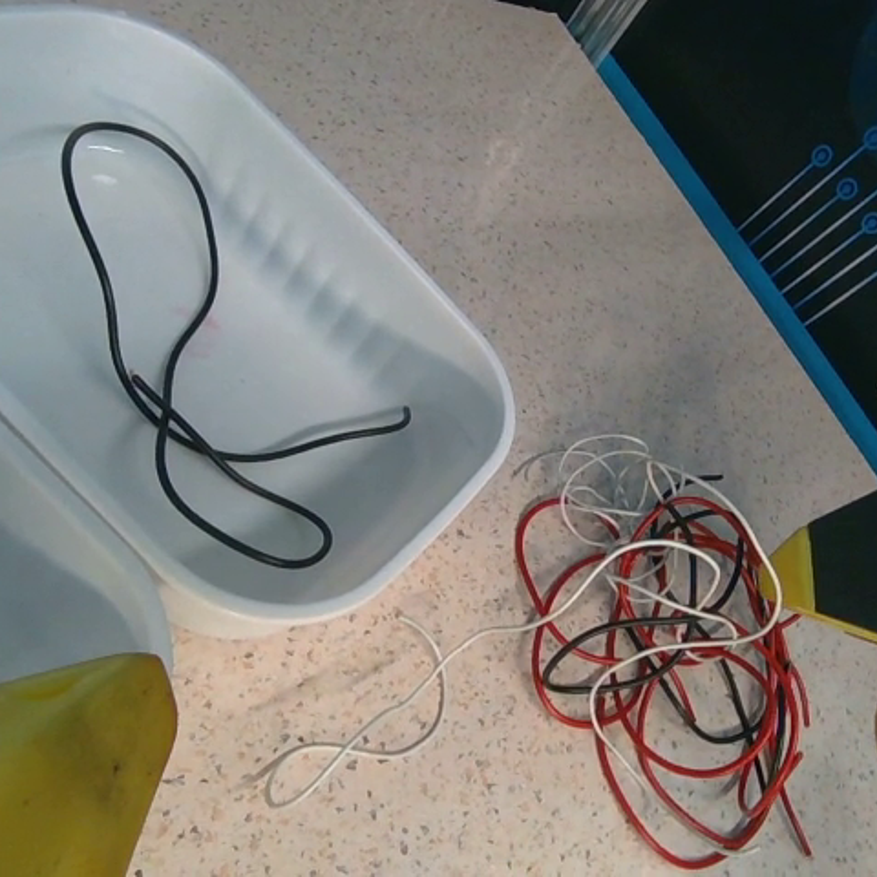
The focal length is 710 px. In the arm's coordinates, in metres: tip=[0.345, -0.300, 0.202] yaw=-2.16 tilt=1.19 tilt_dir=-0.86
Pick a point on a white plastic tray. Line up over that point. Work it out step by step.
White plastic tray: pixel (327, 329)
Going straight down, the gripper lands at: (200, 842)
Gap right in the picture ≈ 0.000 m
Gap up in the picture ≈ 0.211 m
Picture right, in the arm's axes = (cos(yaw), sin(yaw)) = (cos(-2.16), sin(-2.16)) = (-0.556, -0.831)
Picture up, in the arm's axes = (-sin(yaw), cos(yaw)) = (0.831, -0.556)
Move = gap right × picture right + gap up × picture up = 0.000 × (-0.556, -0.831) + 0.211 × (0.831, -0.556) = (0.175, -0.117) m
New position = tip + move = (0.345, -0.300) + (0.175, -0.117) = (0.520, -0.417) m
Length of the move = √(0.175² + (-0.117)²) = 0.211 m
Lined up to begin with (within 0.02 m)? 0.211 ≥ 0.02, so no
